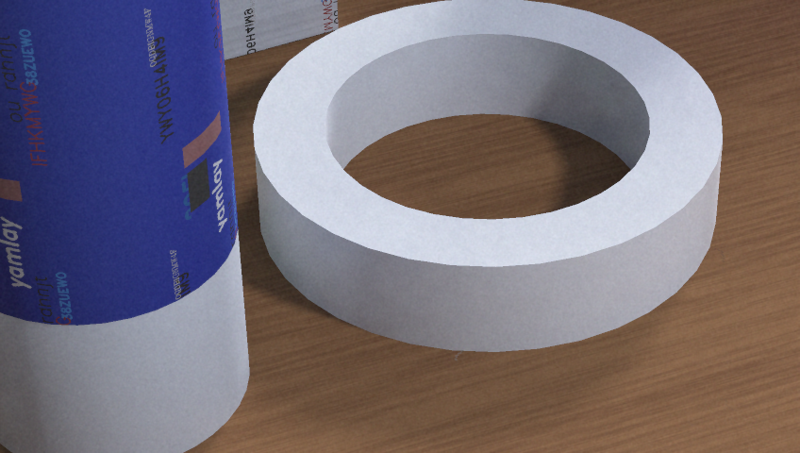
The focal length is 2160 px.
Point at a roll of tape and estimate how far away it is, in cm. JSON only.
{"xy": [488, 260], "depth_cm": 46.3}
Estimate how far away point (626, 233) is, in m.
0.470
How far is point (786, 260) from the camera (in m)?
0.500
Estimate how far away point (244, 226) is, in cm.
51.4
